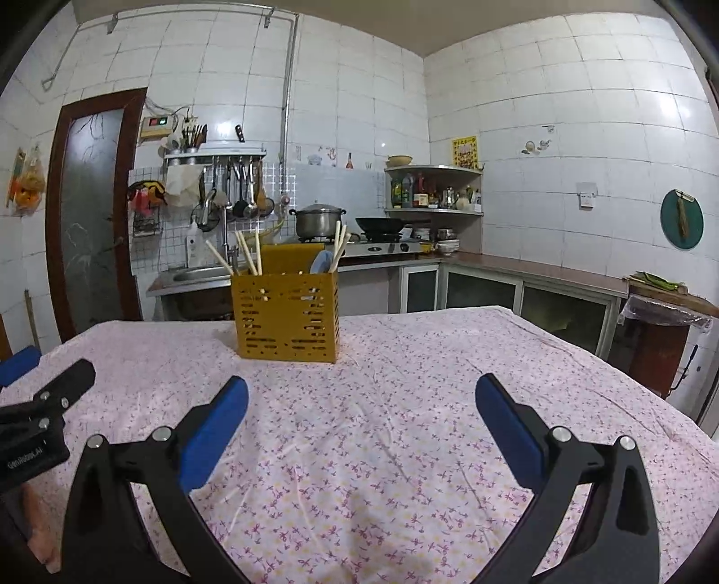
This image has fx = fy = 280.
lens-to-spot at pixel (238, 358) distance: 39.7 centimetres
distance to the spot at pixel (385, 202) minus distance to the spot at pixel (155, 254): 82.9 centimetres
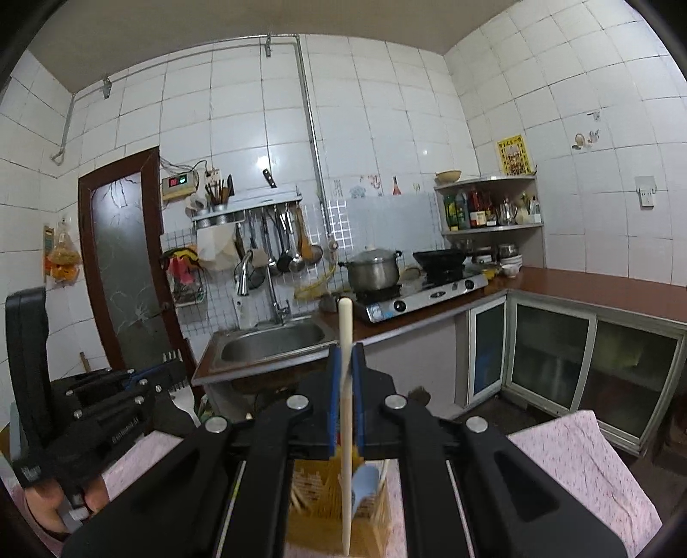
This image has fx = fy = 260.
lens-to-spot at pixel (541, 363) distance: 108.9 centimetres
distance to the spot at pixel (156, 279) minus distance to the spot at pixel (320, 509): 100.0 centimetres
